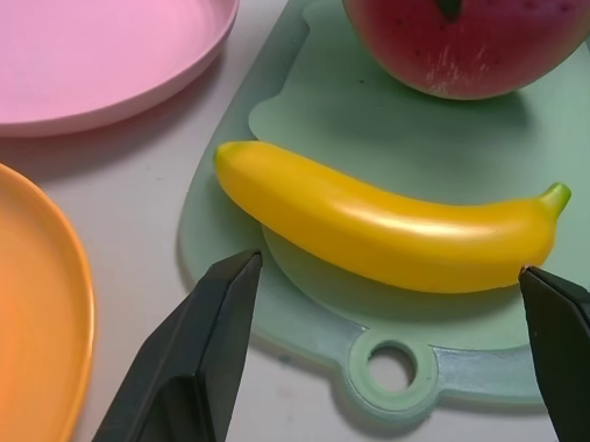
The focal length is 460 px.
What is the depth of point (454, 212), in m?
0.193
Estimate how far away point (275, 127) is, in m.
0.247
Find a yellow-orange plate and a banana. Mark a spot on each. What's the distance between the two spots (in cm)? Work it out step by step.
Yellow-orange plate: at (26, 354), depth ≈ 17.2 cm
Banana: at (386, 232), depth ≈ 18.3 cm
Difference in the image plane ≈ 14.5 cm
Depth difference = 18.3 - 17.2 = 1.1 cm
Total distance = √(difference in the image plane² + depth difference²) = √(14.5² + 1.1²) = 14.5 cm
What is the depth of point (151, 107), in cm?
25.0
